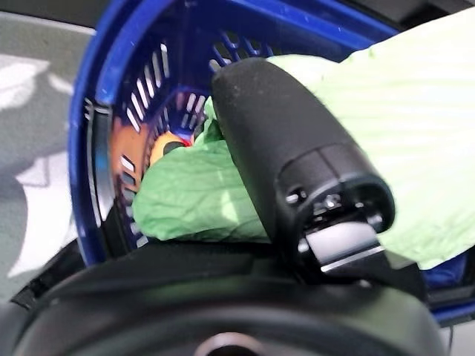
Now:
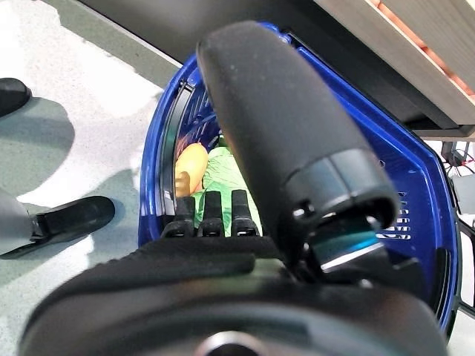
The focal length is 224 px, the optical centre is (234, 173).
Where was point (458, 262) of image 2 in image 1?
out of view
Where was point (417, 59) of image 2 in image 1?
out of view
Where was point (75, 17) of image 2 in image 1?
out of view
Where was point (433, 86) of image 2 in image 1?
out of view
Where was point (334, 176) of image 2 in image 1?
moved
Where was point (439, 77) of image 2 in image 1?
out of view
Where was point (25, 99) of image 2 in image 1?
out of view
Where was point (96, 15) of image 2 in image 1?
out of view
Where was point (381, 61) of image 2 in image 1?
out of view
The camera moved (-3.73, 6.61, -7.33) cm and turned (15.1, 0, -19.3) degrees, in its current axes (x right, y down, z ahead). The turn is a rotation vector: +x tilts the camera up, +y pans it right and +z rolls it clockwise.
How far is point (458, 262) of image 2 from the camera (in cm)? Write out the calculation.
Same point in image 1: out of view, so can't triangulate
Estimated depth ~ 29.7 cm
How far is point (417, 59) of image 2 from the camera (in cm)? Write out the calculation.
Same point in image 1: out of view, so can't triangulate
Estimated depth ~ 28.4 cm
